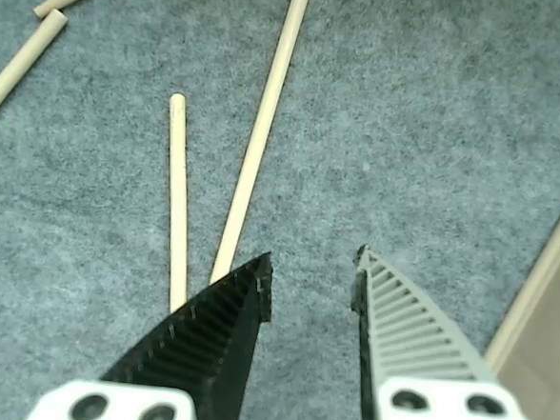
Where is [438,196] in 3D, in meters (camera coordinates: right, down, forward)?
(0.055, -0.005, 0.151)

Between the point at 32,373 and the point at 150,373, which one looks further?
the point at 32,373

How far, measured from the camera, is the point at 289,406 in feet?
0.506

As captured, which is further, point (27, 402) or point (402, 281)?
point (27, 402)

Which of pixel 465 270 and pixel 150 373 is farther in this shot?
pixel 465 270

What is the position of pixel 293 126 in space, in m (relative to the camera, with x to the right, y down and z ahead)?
(0.005, -0.029, 0.150)

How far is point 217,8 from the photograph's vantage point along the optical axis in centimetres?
14.9

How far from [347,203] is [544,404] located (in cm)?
8.1

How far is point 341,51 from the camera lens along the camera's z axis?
149mm

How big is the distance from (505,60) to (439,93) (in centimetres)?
2.5

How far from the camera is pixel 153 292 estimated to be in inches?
6.08

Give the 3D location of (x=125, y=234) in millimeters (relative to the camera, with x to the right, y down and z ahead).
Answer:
(-55, 9, 154)

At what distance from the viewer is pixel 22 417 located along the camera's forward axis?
0.155 metres

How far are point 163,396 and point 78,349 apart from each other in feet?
0.315

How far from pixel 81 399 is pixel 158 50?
116 mm

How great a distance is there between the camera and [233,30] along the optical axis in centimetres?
14.9

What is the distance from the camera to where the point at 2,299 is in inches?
6.06

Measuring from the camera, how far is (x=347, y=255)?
0.152m

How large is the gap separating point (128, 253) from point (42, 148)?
48mm

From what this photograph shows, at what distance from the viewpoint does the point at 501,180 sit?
151 mm

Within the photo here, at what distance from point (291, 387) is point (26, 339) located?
96 mm
